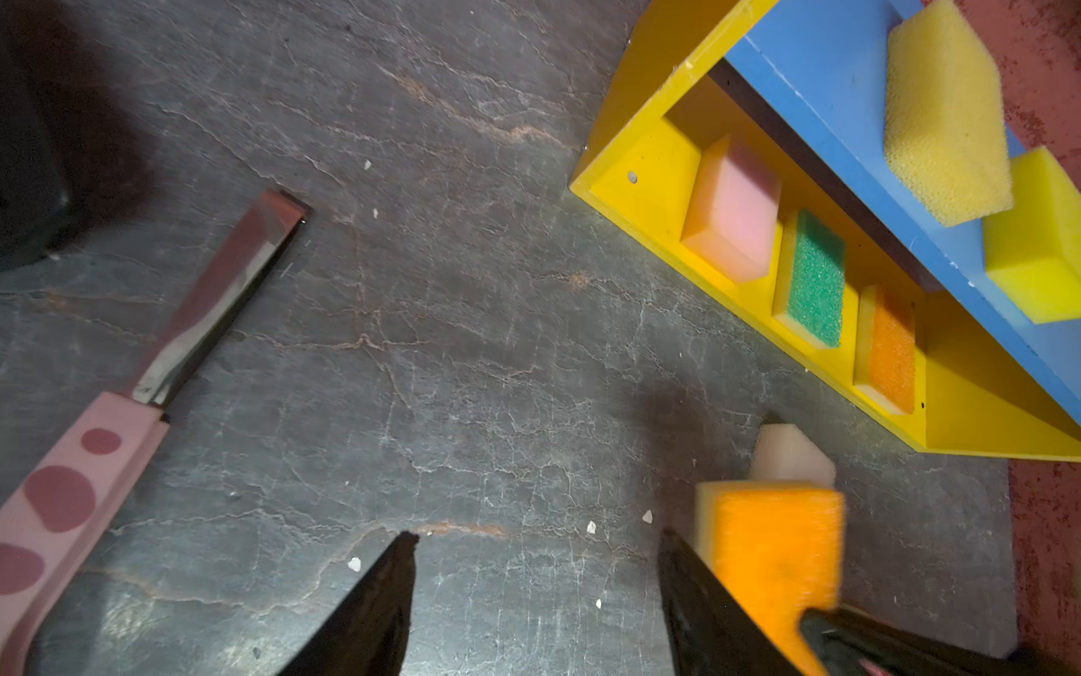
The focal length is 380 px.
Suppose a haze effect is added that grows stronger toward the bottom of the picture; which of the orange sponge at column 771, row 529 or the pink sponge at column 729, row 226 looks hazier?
the orange sponge
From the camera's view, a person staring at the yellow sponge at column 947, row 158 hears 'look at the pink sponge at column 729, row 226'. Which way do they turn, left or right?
left
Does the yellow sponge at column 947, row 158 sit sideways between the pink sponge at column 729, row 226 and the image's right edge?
yes
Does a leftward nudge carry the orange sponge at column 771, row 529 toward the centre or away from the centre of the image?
toward the centre
